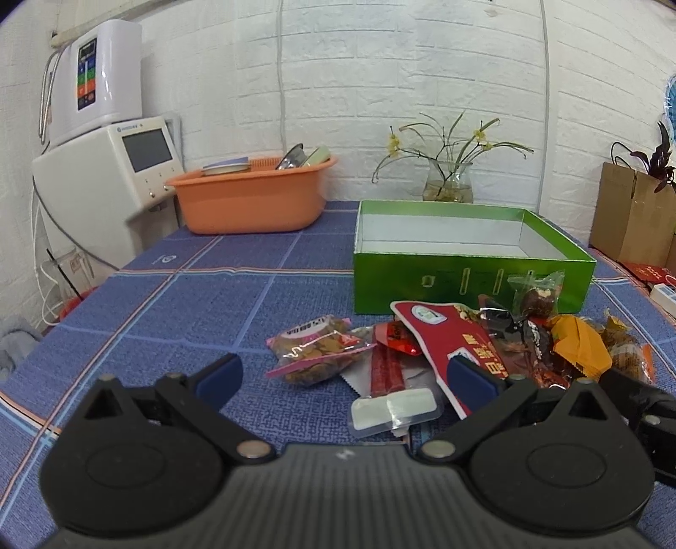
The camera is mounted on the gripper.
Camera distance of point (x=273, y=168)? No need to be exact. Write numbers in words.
seventy-two centimetres
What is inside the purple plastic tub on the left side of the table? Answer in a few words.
The tub is orange, not purple.
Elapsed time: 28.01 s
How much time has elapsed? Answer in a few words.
28.01 s
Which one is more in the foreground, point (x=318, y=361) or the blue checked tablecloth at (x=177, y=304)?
point (x=318, y=361)
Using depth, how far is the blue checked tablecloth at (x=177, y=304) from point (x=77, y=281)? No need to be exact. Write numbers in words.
forty-five centimetres
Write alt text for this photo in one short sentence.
A robot gripper faces packaged snacks and an open box on a cloth-covered table.
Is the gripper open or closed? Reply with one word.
Open
